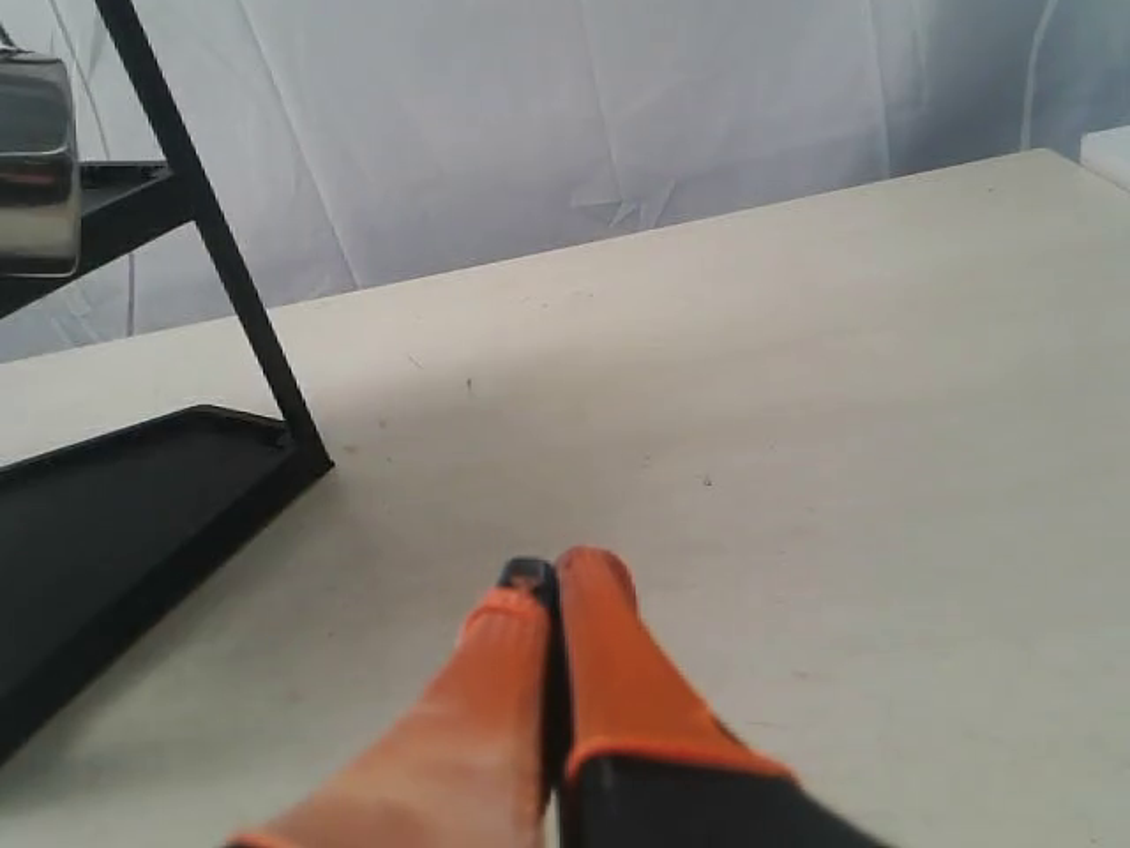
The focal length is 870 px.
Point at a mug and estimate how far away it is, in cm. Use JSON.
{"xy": [36, 163], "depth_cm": 28.9}
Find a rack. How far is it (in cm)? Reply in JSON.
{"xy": [124, 513], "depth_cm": 45.6}
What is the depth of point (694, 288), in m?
0.576
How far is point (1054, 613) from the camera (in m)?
0.310
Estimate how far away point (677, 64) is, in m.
0.663
